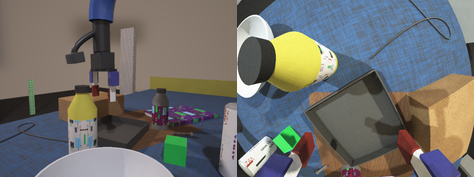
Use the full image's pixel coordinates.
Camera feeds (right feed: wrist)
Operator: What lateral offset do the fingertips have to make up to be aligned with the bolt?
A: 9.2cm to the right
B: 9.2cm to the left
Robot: B
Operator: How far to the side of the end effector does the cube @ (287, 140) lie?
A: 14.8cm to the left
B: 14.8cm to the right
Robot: A
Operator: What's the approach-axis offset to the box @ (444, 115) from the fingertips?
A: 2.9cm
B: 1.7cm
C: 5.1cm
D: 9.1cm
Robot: A
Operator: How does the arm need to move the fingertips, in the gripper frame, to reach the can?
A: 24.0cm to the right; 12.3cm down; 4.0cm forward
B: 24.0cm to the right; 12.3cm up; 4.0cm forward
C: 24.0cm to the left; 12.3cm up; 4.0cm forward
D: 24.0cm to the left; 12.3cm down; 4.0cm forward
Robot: D
